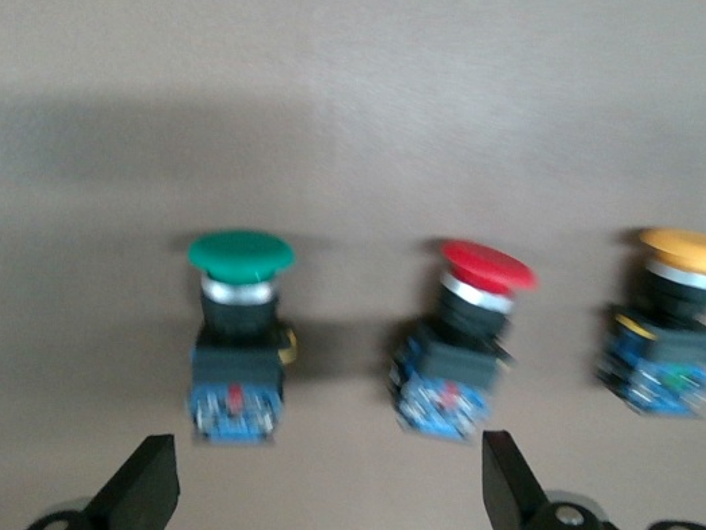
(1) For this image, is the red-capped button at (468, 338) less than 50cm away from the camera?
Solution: Yes
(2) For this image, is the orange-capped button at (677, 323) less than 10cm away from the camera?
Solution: No
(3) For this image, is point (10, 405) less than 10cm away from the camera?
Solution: No
